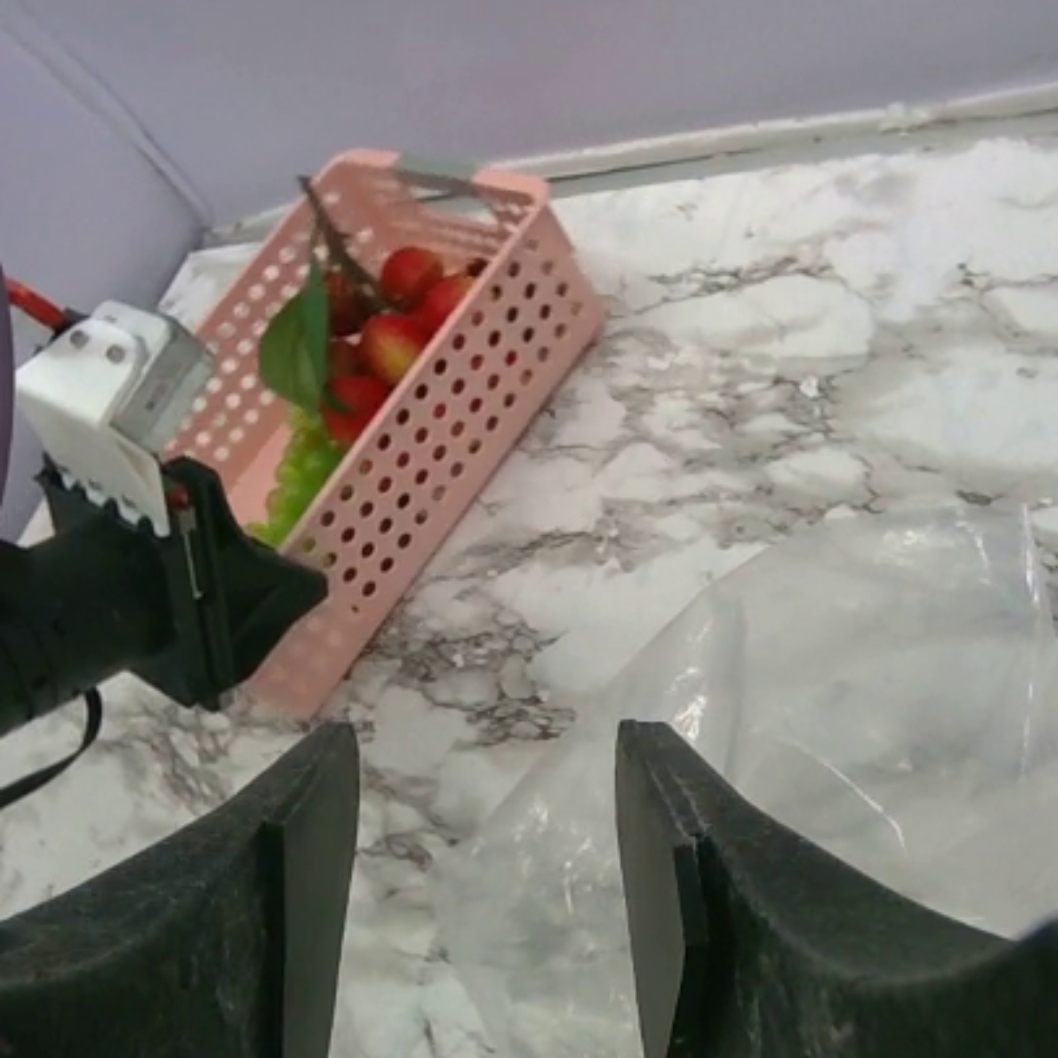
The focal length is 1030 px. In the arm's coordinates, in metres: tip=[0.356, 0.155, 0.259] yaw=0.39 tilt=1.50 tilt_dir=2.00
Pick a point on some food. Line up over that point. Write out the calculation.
Food: at (410, 269)
Where the gripper would land: (883, 1047)
Error right in the picture ≈ -0.146 m
Error up in the picture ≈ 0.389 m
Picture right, in the arm's axes = (cos(yaw), sin(yaw)) = (cos(0.39), sin(0.39)) = (0.925, 0.380)
Picture up, in the arm's axes = (-sin(yaw), cos(yaw)) = (-0.380, 0.925)
Move = error right · picture right + error up · picture up = -0.146 · (0.925, 0.380) + 0.389 · (-0.380, 0.925) = (-0.283, 0.304) m
Target = tip + move = (0.356, 0.155) + (-0.283, 0.304) = (0.073, 0.459) m
Length of the move = √((-0.283)² + 0.304²) = 0.415 m
Lined up to begin with (within 0.02 m)? 0.415 ≥ 0.02, so no
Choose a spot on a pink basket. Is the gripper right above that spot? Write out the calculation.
Pink basket: at (532, 314)
Where the gripper would land: (883, 1047)
Error right in the picture ≈ -0.084 m
Error up in the picture ≈ 0.336 m
Picture right, in the arm's axes = (cos(yaw), sin(yaw)) = (cos(0.39), sin(0.39)) = (0.925, 0.380)
Picture up, in the arm's axes = (-sin(yaw), cos(yaw)) = (-0.380, 0.925)
Move = error right · picture right + error up · picture up = -0.084 · (0.925, 0.380) + 0.336 · (-0.380, 0.925) = (-0.205, 0.279) m
Target = tip + move = (0.356, 0.155) + (-0.205, 0.279) = (0.151, 0.434) m
Length of the move = √((-0.205)² + 0.279²) = 0.346 m
Lined up (within 0.02 m)? 0.346 ≥ 0.02, so no
